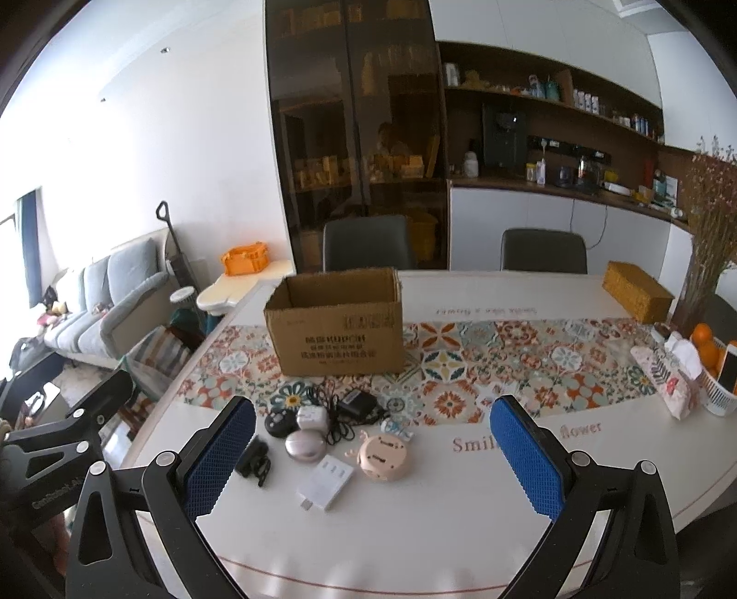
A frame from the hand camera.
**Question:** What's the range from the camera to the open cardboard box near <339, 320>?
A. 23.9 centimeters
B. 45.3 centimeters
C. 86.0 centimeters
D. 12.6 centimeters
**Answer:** B

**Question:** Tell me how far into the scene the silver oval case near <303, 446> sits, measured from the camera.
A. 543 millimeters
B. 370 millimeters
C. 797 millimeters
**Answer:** B

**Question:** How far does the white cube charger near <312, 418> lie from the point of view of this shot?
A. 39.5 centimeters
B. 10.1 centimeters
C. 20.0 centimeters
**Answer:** A

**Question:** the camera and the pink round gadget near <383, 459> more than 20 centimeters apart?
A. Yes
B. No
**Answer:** A

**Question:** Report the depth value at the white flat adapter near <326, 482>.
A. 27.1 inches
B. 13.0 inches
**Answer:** B

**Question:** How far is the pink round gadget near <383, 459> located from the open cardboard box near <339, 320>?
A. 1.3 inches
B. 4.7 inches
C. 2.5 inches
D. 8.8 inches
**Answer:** D

